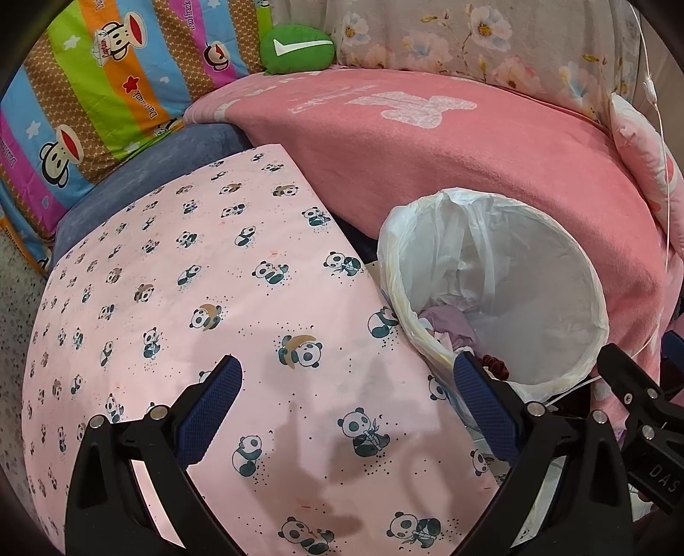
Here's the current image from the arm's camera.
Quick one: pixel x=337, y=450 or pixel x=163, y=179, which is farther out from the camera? pixel x=163, y=179
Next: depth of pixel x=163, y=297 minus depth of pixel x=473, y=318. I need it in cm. about -18.2 centimetres
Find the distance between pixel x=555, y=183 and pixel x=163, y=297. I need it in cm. about 51.5 centimetres
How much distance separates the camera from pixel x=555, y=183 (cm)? about 26.3 centimetres
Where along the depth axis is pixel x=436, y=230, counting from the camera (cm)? about 30.2 centimetres
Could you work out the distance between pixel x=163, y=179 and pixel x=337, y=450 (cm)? about 73.5 centimetres
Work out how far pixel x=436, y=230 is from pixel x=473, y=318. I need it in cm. about 20.5 centimetres
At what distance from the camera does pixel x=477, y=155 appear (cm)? about 30.3 centimetres
